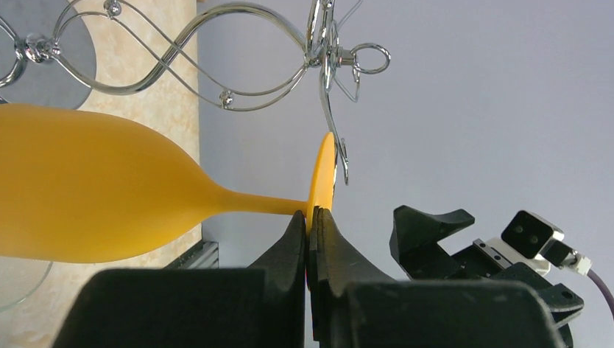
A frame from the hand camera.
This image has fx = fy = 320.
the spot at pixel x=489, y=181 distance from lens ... 644 mm
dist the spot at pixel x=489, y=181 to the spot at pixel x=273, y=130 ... 473 mm
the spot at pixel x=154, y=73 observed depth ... 305 mm
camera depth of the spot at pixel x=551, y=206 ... 627 mm
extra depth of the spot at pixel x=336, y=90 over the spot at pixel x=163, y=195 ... 534 mm
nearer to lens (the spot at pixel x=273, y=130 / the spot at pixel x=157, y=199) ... the spot at pixel x=157, y=199
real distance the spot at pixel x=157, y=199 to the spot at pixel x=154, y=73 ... 210 mm
